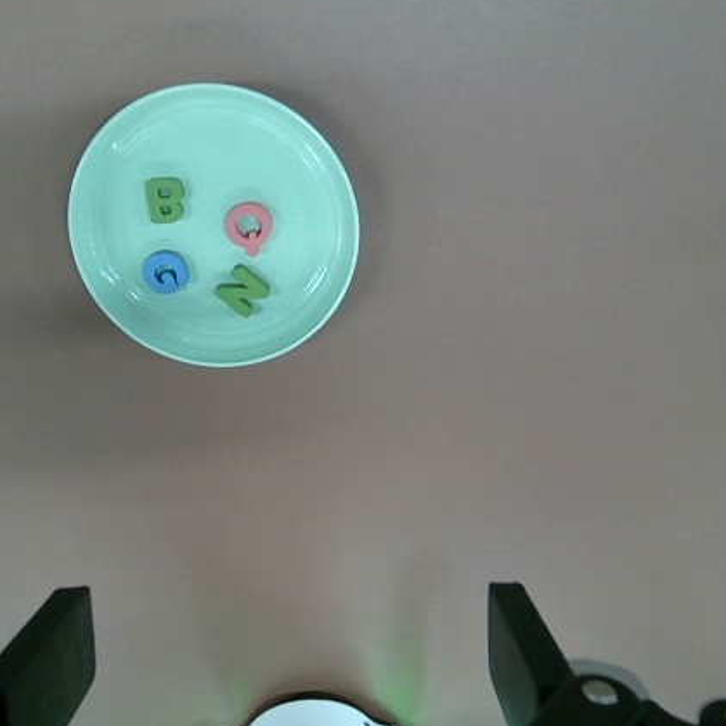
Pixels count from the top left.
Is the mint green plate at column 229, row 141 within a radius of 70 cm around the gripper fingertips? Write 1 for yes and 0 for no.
1

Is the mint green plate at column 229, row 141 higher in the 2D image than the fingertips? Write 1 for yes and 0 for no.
1

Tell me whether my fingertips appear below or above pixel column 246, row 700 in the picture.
above

